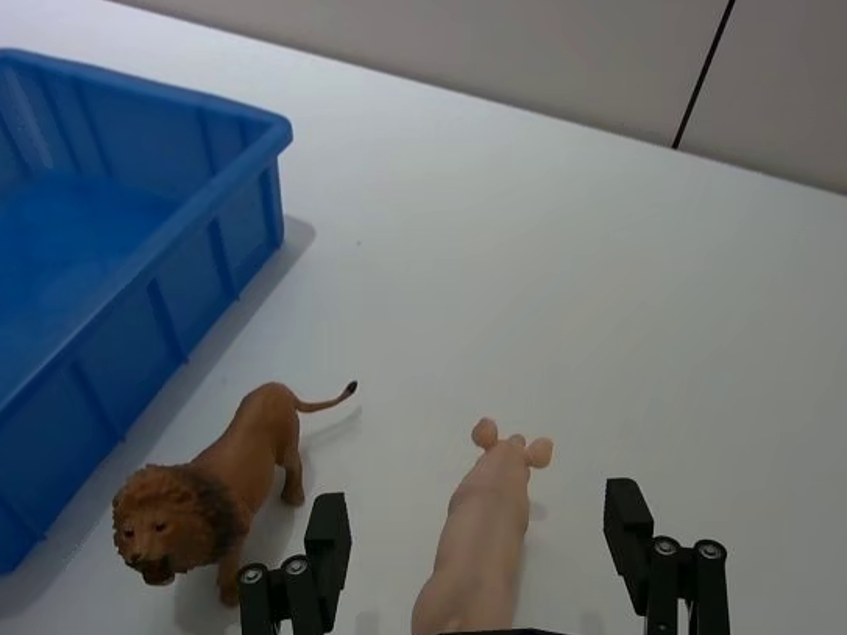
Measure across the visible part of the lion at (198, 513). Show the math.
Physical size ≈ 8.1 cm
Opposite edges: (152, 584), (283, 384)
Size in pixels = sqrt((283 - 152)^2 + (584 - 384)^2) = 239 px
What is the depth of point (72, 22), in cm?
52.9
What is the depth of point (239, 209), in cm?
30.3
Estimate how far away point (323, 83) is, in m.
0.504
